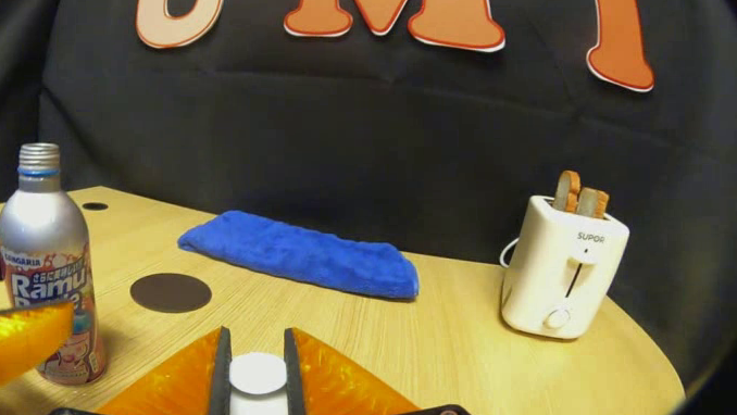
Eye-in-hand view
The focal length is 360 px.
<question>Which is closer: point (434,219), the blue cloth at (304,254)?</question>
<answer>blue cloth at (304,254)</answer>
<question>Work out how far the dark round coaster at (171,292) is from the camera's viewpoint. Report lengths in cm.</question>
<answer>35.2</answer>
<question>How far into the scene is the bottle at (46,260), counting from the camera? Report lengths in cm.</question>
<answer>13.1</answer>
<question>Please tell me the depth of the teacup lid at (259,377) as seen from the camera. Report lengths in cm.</question>
<answer>11.3</answer>
